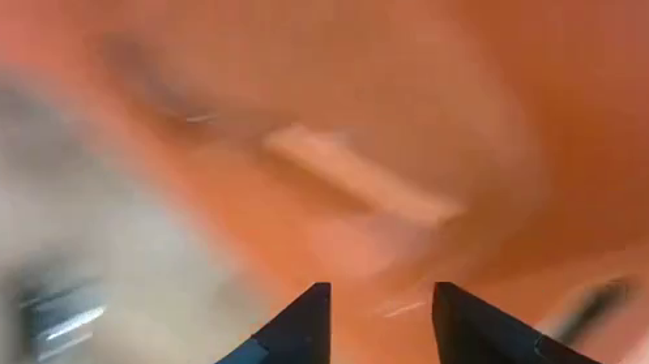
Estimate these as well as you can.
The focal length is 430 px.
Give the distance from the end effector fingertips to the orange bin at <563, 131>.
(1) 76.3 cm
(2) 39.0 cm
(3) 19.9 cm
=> (3) 19.9 cm
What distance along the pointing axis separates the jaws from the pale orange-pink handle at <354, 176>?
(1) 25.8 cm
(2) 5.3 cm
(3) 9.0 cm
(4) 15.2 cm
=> (4) 15.2 cm
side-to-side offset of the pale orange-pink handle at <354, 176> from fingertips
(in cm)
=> Left: 1.0 cm
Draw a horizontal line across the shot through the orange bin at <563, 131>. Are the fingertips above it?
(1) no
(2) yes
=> (1) no
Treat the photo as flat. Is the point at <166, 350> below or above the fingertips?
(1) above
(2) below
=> (2) below
